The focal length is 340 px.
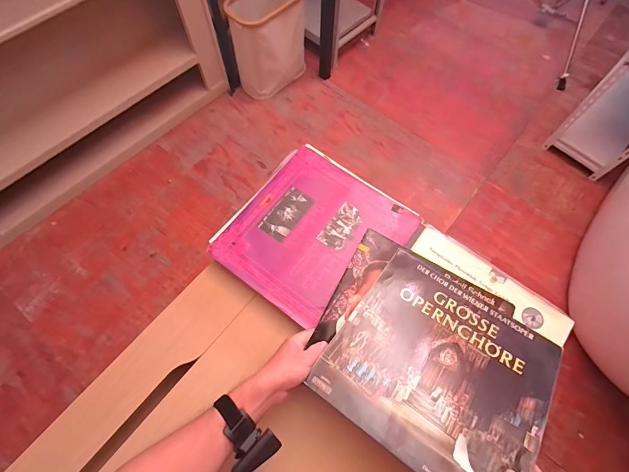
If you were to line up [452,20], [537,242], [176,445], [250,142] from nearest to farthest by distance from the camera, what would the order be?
[176,445] < [537,242] < [250,142] < [452,20]

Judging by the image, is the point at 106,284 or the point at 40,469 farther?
the point at 106,284

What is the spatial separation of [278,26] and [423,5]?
46.89 inches

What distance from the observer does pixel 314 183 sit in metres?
0.727

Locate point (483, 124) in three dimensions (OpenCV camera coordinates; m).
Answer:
(0.906, -0.597, 1.810)

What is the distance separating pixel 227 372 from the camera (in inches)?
24.64

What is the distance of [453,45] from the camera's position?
6.954 ft

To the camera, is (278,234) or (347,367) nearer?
(347,367)

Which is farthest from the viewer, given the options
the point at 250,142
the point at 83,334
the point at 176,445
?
the point at 250,142

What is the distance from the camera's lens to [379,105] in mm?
1848

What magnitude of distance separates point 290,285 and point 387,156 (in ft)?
4.092

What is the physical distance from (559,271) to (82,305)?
2.000 meters

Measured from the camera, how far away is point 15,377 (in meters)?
1.233

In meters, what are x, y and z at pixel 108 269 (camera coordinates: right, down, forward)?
(-0.896, 0.147, 1.475)

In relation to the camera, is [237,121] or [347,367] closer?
[347,367]

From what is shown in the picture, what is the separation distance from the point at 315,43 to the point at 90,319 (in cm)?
172.9

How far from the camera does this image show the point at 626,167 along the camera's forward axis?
1.518 meters

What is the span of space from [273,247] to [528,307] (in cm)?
50.5

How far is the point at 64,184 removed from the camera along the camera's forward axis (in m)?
1.533

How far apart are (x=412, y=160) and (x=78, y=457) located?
1630 millimetres

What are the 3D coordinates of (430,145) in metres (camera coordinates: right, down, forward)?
(0.588, -0.461, 1.724)

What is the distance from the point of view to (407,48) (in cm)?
208.9

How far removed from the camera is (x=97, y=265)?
1466 mm
